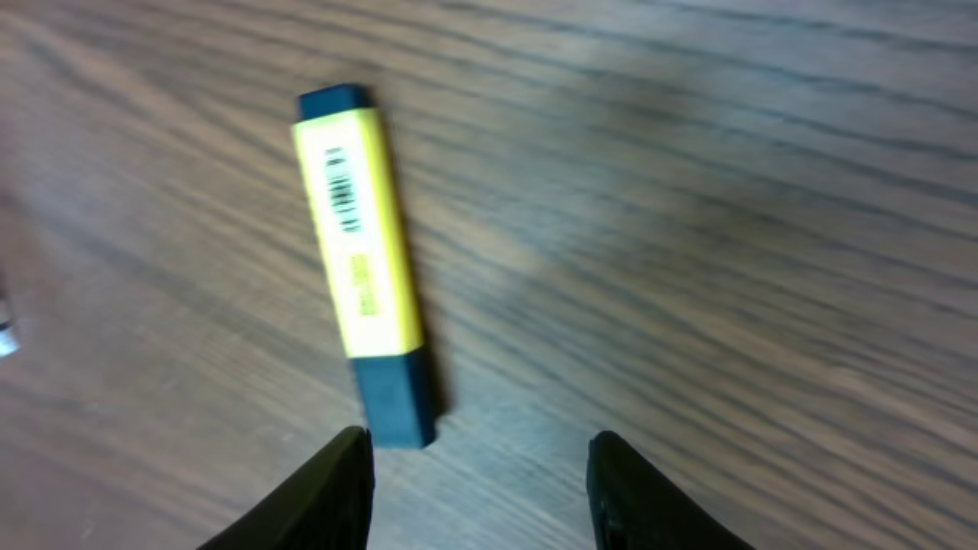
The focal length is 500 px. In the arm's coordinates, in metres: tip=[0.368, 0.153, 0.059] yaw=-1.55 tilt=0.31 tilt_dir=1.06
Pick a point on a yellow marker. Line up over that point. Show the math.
Yellow marker: at (344, 158)
Going straight down, the gripper lands at: (541, 330)
Gap right in the image: about -0.057 m
Gap up in the image: about 0.052 m
Image right, in the arm's axes = (cos(yaw), sin(yaw)) = (cos(-1.55), sin(-1.55)) = (0.021, -1.000)
Image up, in the arm's axes = (-sin(yaw), cos(yaw)) = (1.000, 0.021)
Move = gap right * image right + gap up * image up = -0.057 * (0.021, -1.000) + 0.052 * (1.000, 0.021) = (0.051, 0.058) m
Target = tip + move = (0.368, 0.153) + (0.051, 0.058) = (0.419, 0.211) m
Distance to move = sqrt(0.051^2 + 0.058^2) = 0.077 m
Lined up already (within 0.02 m)? 0.077 >= 0.02, so no
